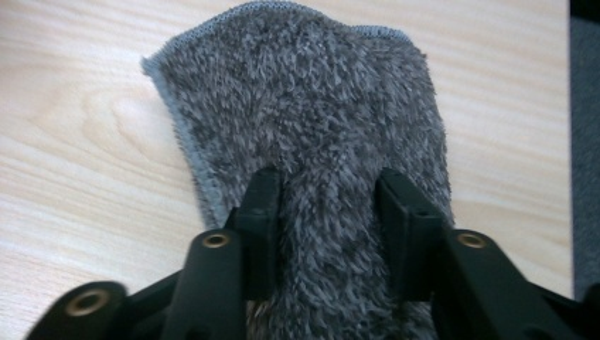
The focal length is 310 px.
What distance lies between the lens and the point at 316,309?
3.11 inches

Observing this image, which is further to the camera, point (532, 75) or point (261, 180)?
point (532, 75)

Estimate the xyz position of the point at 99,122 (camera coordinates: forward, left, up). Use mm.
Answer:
(135, 88, 21)

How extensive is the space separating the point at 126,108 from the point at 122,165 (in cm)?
2.7

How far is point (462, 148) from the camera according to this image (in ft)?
0.476

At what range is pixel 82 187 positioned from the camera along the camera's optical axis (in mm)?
127

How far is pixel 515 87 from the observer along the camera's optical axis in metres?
0.158

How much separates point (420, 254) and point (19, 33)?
0.197 meters

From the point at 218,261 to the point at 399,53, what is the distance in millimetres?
117

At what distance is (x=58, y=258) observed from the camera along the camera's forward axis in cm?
11.9

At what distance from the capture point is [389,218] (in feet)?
0.271

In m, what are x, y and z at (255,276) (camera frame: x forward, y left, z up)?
(0.075, 0.011, -0.026)

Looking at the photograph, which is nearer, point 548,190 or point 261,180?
point 261,180

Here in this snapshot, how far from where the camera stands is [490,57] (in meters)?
0.163

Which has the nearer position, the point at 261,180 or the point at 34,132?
the point at 261,180

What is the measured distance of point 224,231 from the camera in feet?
0.237

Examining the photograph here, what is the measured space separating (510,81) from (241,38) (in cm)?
13.9

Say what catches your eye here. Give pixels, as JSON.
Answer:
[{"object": "grey cloth", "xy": [312, 121]}]
